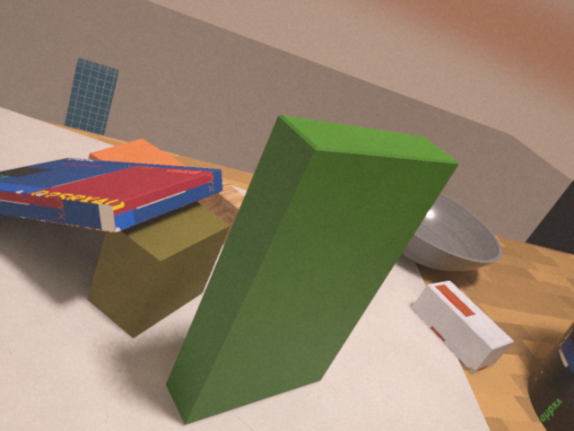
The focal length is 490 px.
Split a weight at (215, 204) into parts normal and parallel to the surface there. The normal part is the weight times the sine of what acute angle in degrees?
0 degrees
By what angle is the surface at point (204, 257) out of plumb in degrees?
0 degrees
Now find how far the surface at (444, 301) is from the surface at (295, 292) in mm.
173 mm
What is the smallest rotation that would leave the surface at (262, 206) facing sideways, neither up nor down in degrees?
0 degrees
